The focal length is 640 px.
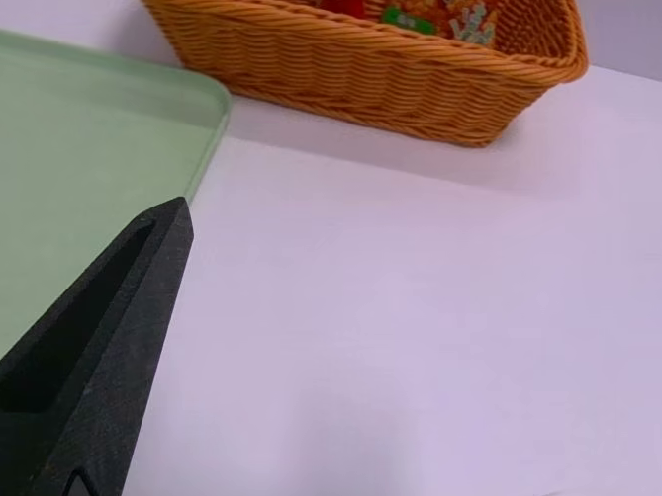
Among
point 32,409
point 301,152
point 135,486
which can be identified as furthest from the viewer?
point 301,152

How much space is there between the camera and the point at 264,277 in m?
0.342

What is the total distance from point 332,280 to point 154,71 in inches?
7.86

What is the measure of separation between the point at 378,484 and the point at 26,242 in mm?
210

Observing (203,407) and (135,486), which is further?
(203,407)

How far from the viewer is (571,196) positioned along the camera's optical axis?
1.398ft

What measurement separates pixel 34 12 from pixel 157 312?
0.451 meters

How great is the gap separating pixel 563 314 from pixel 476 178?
0.117 metres

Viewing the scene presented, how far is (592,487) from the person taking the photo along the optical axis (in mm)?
282

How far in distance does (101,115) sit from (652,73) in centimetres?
46.5

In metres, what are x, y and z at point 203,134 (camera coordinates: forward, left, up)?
(0.406, 0.079, 0.071)

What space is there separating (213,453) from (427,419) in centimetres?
9.7

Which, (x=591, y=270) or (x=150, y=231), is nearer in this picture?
(x=150, y=231)

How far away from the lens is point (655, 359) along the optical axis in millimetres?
338

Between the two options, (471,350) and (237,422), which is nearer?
(237,422)

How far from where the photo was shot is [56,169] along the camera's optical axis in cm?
37.0

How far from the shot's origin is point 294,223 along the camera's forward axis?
37.2 cm

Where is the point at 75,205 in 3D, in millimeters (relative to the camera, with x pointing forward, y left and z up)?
(353, 135, 23)

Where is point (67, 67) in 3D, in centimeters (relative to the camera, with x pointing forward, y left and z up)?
(43.3, 17.2, 11.9)

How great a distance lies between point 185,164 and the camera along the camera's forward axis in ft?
1.268

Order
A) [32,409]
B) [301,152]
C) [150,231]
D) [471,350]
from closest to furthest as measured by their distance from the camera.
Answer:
1. [32,409]
2. [150,231]
3. [471,350]
4. [301,152]

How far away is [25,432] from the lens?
2.84 inches

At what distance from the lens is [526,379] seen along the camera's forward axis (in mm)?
318
